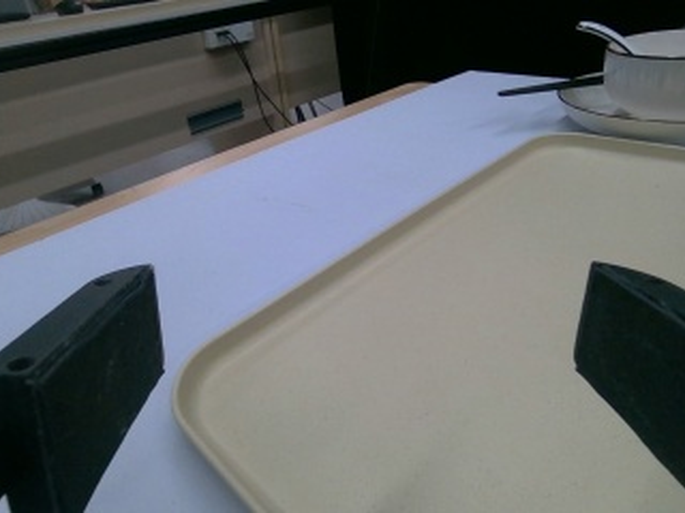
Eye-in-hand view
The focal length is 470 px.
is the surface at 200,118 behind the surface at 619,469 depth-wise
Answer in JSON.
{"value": true}
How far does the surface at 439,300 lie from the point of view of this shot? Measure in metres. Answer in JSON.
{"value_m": 0.245}
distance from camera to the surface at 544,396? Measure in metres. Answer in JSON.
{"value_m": 0.189}
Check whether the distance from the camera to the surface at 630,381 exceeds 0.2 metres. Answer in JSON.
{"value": false}
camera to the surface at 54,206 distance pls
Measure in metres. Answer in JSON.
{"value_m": 1.589}
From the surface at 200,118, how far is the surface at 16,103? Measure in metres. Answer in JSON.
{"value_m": 0.504}
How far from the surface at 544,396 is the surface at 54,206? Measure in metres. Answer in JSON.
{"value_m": 1.798}
